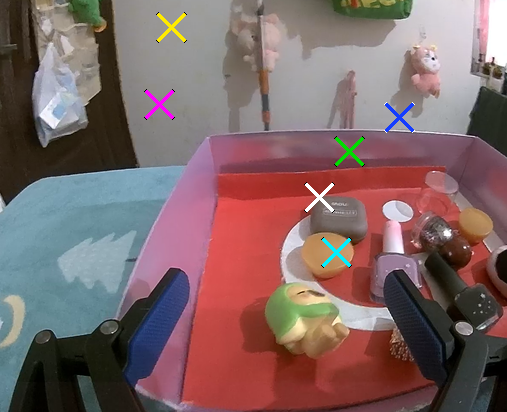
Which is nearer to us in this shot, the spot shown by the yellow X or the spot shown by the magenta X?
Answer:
spot shown by the yellow X
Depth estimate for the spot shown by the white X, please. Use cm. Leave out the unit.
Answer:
23.3
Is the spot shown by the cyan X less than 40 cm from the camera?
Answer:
yes
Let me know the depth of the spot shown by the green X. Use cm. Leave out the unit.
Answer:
25.0
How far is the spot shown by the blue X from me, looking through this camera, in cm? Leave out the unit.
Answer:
109.3
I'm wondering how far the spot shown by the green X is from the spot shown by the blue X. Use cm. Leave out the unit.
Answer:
110.4
